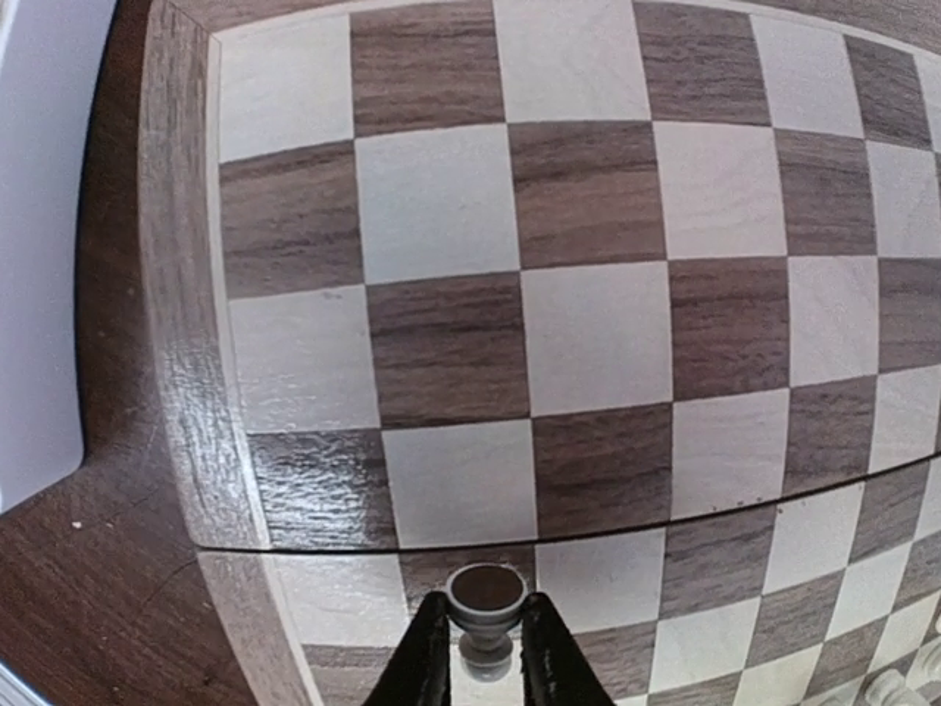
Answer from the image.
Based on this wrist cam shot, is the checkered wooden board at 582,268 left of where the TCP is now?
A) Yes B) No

B

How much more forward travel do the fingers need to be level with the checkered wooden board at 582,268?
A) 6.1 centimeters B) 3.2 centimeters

B

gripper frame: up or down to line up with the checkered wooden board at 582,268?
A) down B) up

B

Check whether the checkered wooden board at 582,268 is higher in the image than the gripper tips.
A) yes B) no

A

